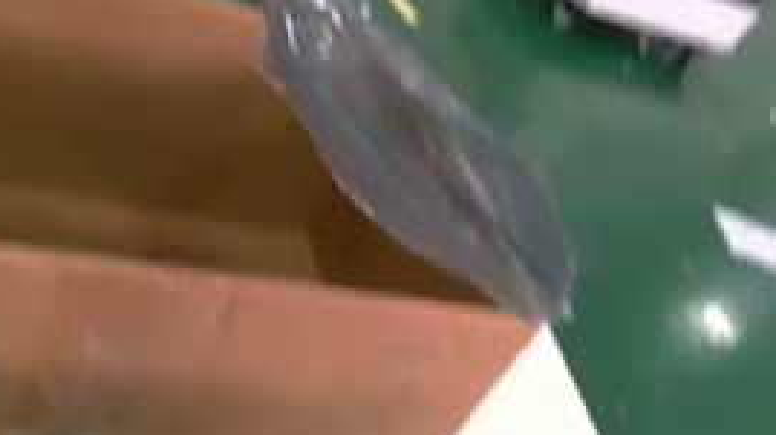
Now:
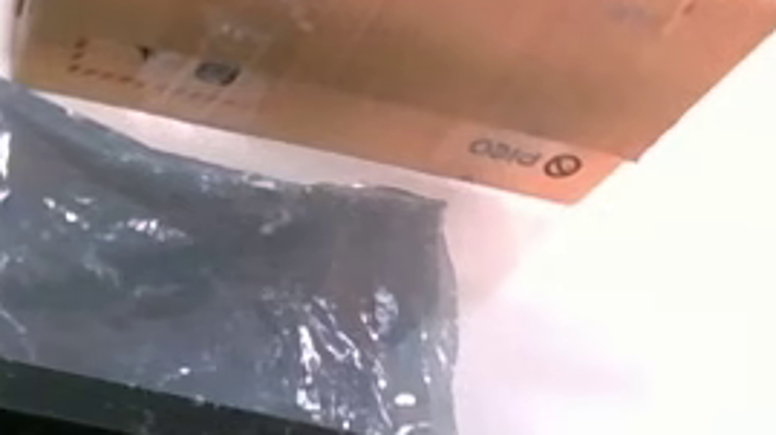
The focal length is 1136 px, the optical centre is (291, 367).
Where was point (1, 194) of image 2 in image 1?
out of view
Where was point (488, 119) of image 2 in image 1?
out of view
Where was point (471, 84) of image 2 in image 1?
[286, 420]
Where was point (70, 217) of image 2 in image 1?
out of view
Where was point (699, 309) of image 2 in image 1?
out of view
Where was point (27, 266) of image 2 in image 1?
out of view
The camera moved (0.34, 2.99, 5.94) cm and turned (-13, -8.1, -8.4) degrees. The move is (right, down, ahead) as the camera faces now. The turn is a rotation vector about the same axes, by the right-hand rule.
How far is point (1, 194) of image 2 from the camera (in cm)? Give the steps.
In image 1: out of view, so can't triangulate
Depth by eye ≈ 45.3 cm
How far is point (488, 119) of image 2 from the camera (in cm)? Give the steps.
In image 1: out of view, so can't triangulate
Depth by eye ≈ 54.0 cm
